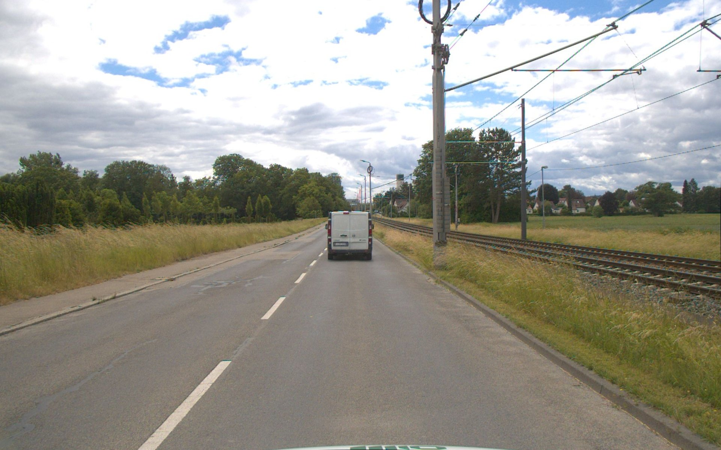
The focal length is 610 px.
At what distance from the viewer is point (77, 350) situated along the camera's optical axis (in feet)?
25.7

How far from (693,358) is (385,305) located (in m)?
6.80

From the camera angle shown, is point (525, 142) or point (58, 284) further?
point (525, 142)

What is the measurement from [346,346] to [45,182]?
24337 millimetres

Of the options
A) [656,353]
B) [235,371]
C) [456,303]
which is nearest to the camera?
[656,353]

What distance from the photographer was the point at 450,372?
647 cm

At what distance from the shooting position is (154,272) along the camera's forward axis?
20306 mm

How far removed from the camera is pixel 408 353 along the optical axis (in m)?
7.40

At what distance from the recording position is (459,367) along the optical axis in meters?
6.63

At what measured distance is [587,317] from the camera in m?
7.85

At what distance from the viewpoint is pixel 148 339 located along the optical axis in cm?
842

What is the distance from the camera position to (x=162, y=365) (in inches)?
267

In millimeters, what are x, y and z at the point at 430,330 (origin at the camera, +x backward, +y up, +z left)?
(-8933, -1535, -948)

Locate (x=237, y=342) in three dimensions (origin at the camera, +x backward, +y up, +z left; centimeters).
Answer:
(-802, -153, 171)

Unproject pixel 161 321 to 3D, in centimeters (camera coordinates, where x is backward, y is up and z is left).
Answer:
(-1004, -159, 340)

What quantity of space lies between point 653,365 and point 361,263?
18.0 metres

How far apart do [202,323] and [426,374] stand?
184 inches

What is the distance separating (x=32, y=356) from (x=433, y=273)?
12418 mm

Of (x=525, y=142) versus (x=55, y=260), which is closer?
(x=55, y=260)

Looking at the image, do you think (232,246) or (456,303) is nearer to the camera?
(456,303)

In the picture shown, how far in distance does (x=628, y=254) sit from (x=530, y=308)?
19.1 m

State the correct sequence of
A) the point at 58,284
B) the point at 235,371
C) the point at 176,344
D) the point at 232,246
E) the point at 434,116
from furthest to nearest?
the point at 232,246
the point at 434,116
the point at 58,284
the point at 176,344
the point at 235,371

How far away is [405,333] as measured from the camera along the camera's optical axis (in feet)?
28.7
